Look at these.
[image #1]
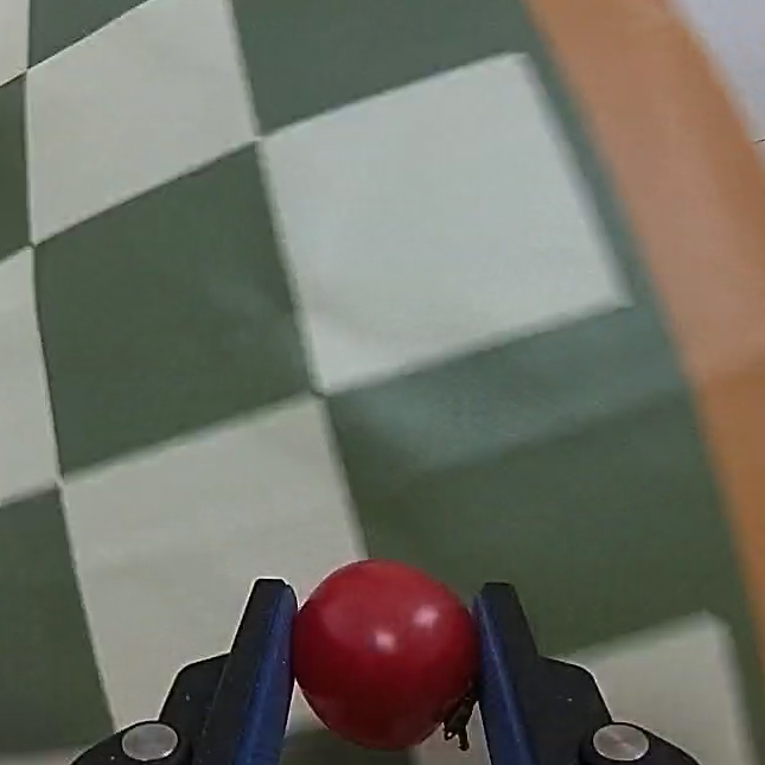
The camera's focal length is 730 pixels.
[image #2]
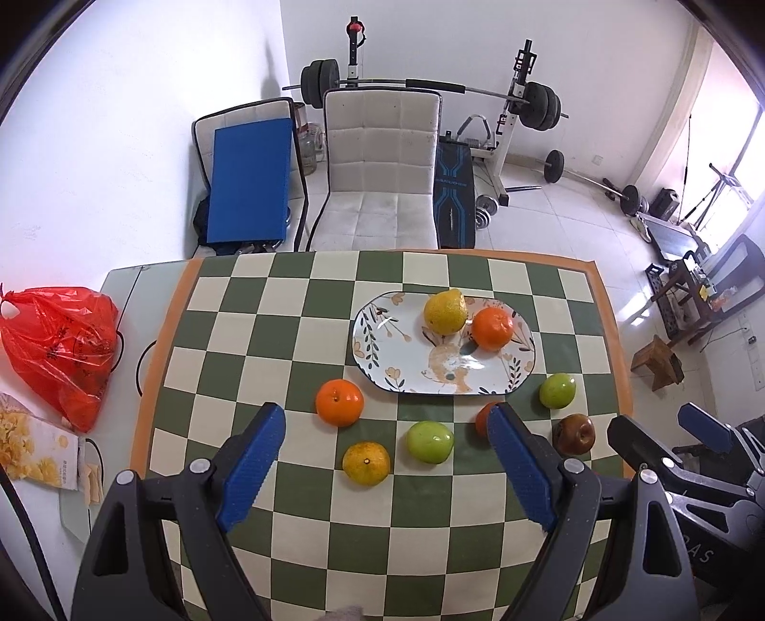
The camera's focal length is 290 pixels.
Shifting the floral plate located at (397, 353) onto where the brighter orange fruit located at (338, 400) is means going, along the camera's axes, 0.074 m to the left, 0.052 m down and 0.071 m back.
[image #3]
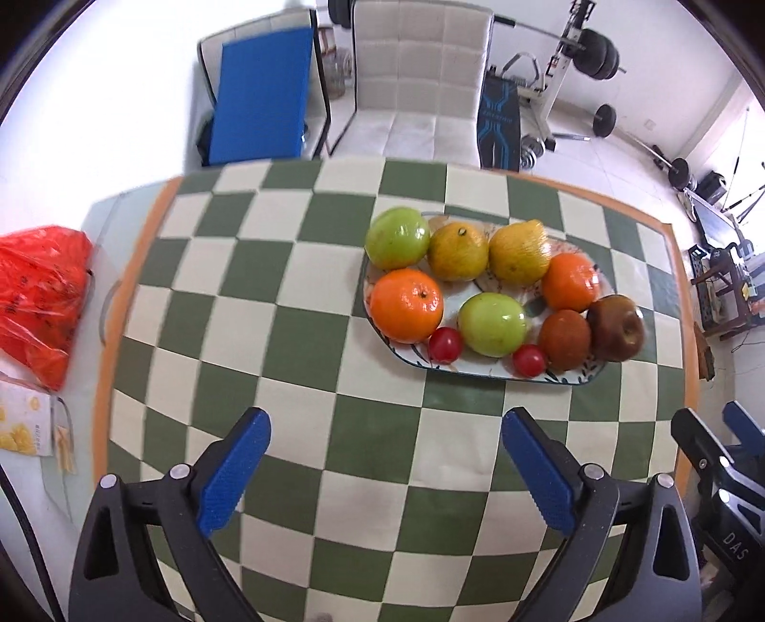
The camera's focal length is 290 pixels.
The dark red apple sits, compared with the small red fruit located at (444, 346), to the right in the photo.
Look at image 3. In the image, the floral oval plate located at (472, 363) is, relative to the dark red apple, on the left.
